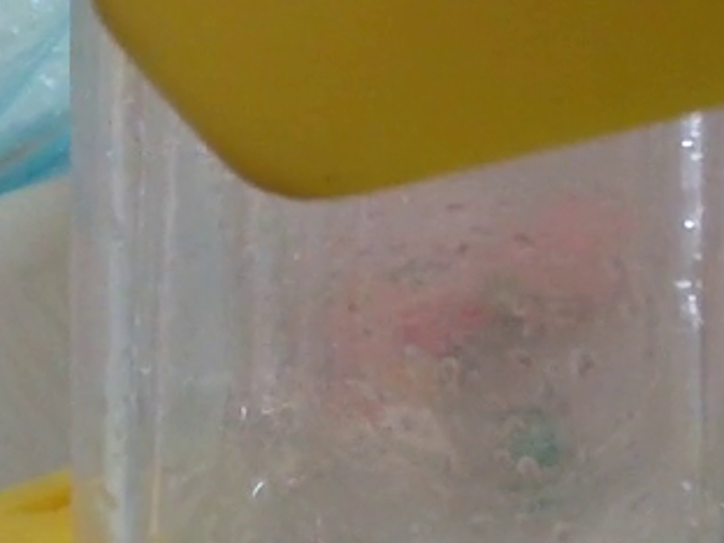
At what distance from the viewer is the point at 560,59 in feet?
0.107

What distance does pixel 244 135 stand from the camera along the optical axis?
39mm

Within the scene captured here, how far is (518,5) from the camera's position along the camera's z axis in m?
0.032

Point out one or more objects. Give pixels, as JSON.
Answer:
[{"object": "clear bottle", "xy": [460, 483]}]

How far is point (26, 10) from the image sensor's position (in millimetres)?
263

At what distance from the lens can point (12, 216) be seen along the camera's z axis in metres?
0.304

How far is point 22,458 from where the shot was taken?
406 mm

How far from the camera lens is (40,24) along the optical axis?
0.876 ft

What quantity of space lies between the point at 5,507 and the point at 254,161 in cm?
5.6

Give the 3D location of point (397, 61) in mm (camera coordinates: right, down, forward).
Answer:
(1, -8, 35)

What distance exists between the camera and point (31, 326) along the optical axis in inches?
13.64

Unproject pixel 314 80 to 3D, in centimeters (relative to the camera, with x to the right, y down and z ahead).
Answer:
(-0.2, -0.8, 3.7)
